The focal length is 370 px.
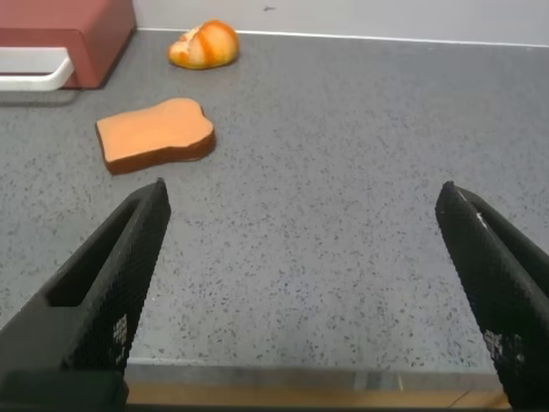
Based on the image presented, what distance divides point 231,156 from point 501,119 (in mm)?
349

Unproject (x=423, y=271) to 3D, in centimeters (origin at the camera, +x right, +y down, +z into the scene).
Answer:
(12.4, 5.5, 30.7)

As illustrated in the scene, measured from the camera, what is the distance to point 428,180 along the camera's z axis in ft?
1.270

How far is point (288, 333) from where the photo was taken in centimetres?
26.6

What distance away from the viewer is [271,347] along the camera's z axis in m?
0.259

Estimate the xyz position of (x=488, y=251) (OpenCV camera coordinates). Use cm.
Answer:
(5.4, 1.1, 9.2)

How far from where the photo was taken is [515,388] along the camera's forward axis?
0.263 feet

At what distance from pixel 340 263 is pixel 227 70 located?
1.181 feet

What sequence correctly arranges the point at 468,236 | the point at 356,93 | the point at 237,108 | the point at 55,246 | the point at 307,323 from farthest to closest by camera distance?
the point at 356,93 → the point at 237,108 → the point at 55,246 → the point at 307,323 → the point at 468,236

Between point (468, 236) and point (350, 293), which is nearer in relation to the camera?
point (468, 236)

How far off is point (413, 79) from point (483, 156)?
180 mm

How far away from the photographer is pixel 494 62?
1.950ft

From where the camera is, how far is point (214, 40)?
52.1cm

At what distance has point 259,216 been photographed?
34.4 centimetres

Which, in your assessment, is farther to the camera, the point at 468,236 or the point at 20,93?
the point at 20,93

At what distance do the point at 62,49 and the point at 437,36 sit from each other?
22.84 inches

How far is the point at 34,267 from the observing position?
300 mm

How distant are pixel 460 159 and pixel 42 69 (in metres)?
0.514

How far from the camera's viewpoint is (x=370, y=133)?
0.442m

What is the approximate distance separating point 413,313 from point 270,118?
28.1 centimetres

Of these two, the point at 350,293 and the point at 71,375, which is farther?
the point at 350,293

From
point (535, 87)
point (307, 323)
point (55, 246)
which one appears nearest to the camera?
point (307, 323)

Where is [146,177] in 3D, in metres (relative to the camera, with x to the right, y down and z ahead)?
(-0.130, -0.028, 0.378)
